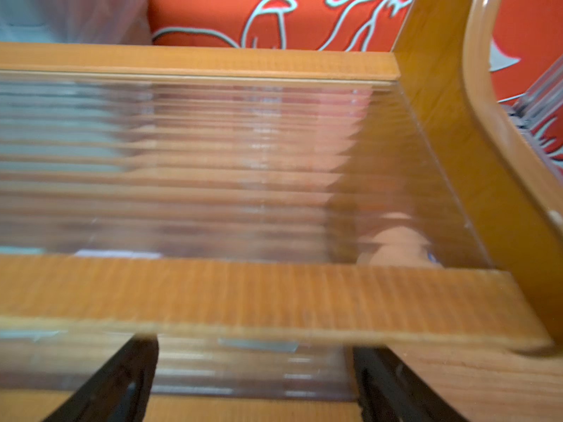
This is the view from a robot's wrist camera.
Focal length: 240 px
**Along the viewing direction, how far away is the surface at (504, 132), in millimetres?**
91 mm

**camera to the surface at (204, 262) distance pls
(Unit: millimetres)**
72 mm

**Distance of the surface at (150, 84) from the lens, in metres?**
0.125 m

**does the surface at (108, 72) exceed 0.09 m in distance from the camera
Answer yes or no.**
yes

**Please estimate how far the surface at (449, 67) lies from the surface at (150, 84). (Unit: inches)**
5.8 in

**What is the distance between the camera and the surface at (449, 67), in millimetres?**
109 mm

